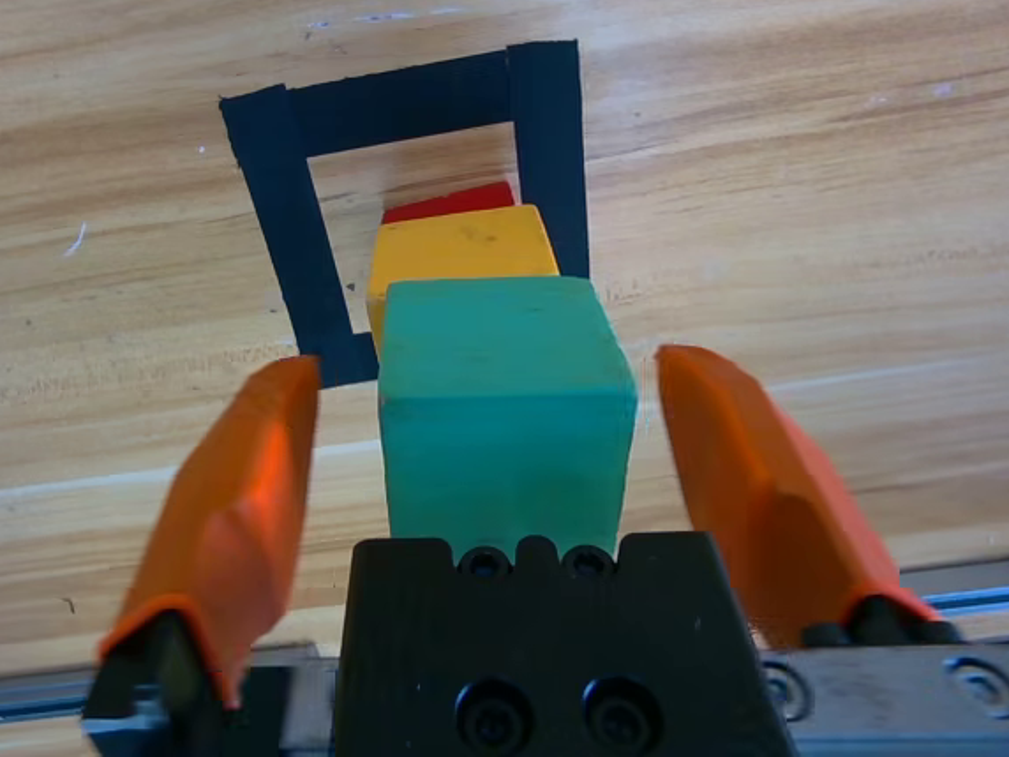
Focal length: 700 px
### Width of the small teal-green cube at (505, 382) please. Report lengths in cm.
Best guess: 3.9 centimetres.

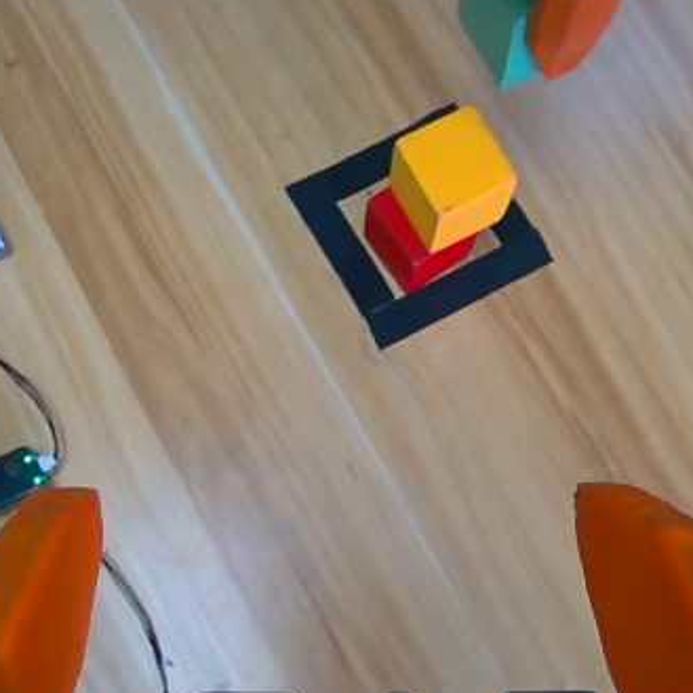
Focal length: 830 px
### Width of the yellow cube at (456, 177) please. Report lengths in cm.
Best guess: 4.9 centimetres.

